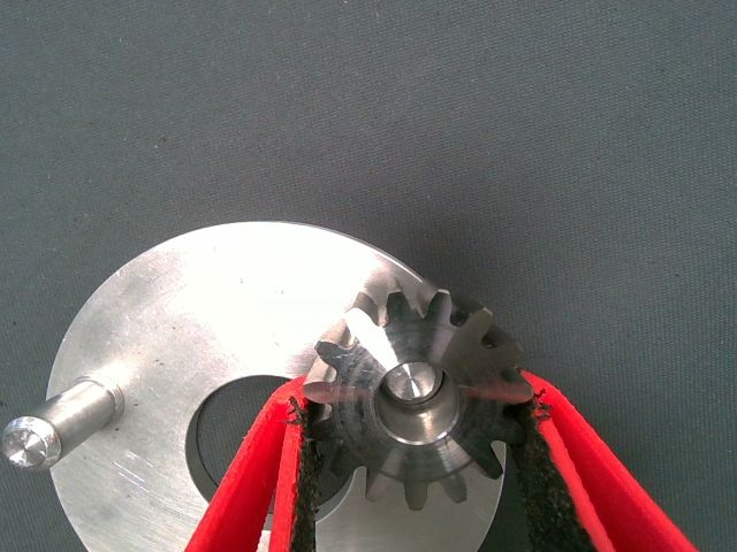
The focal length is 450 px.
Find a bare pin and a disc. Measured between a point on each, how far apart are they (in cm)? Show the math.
Bare pin: pixel (58, 422), depth ≈ 10.7 cm
Disc: pixel (207, 312), depth ≈ 12.1 cm
Gap across the image ≈ 4.1 cm
Depth gap = 12.1 - 10.7 = 1.4 cm
Distance = √(gap across the image² + depth gap²) = √(4.1² + 1.4²) = 4.3 cm
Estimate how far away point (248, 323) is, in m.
0.122
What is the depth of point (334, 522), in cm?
13.2
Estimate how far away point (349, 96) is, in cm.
12.0
